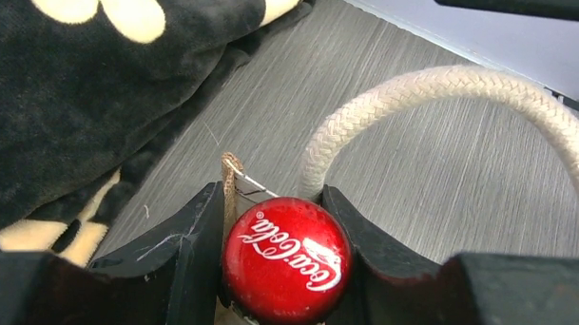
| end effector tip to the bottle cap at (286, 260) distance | 6.3cm |
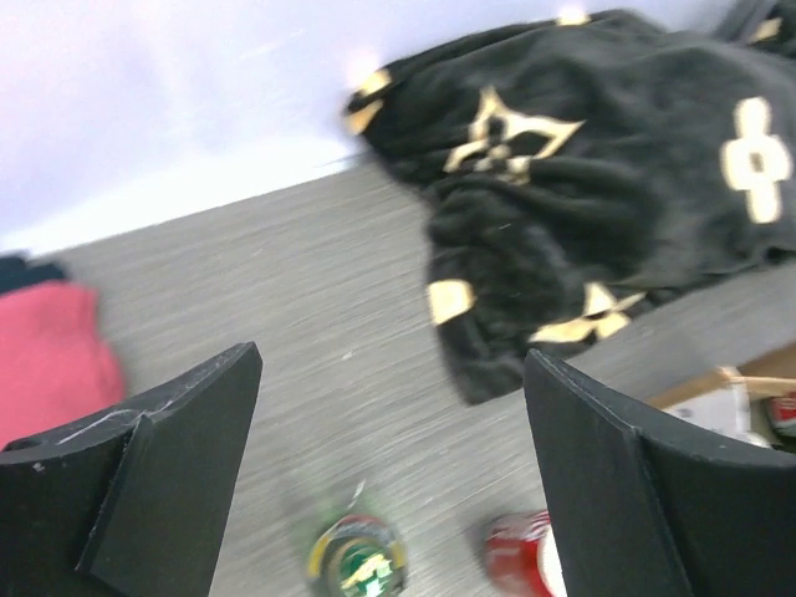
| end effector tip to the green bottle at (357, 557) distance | 12.7cm |
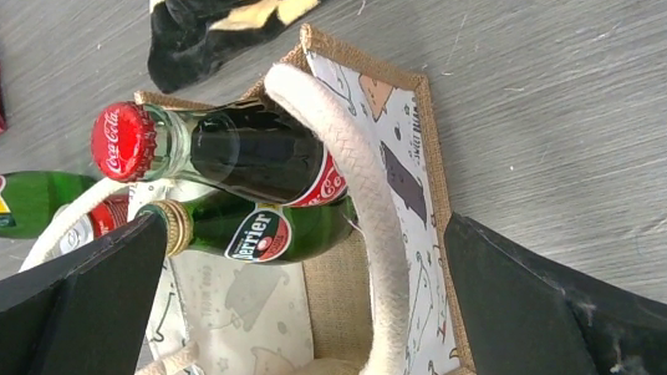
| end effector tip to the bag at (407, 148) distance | 17.9cm |
